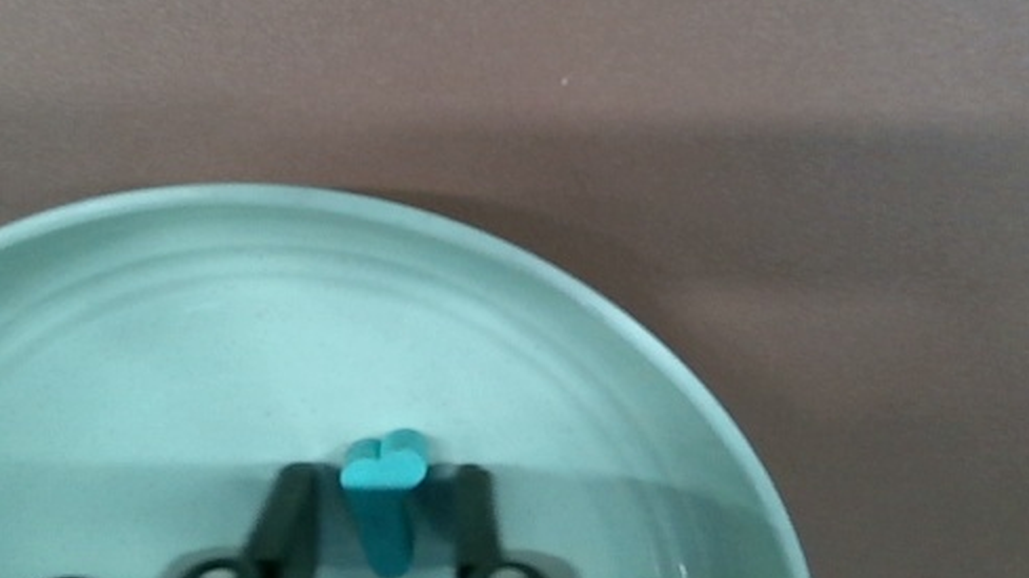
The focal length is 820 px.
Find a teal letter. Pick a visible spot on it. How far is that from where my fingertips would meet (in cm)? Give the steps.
Where the fingertips would meet: pixel (387, 520), depth ≈ 16.4 cm
Teal letter: pixel (388, 492), depth ≈ 14.6 cm
Ahead = object depth − fingertip depth = 14.6 − 16.4 = -1.8 cm
Right of the fingertips ≈ 0.1 cm
Down from the fingertips ≈ -1.1 cm
Total distance = √(ahead² + right² + down²) = √((-1.8)² + 0.1² + (-1.1)²) = 2.1 cm
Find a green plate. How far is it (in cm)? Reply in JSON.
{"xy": [15, 347], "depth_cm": 14.6}
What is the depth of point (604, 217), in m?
0.151
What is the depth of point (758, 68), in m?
0.146
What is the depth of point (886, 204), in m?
0.151
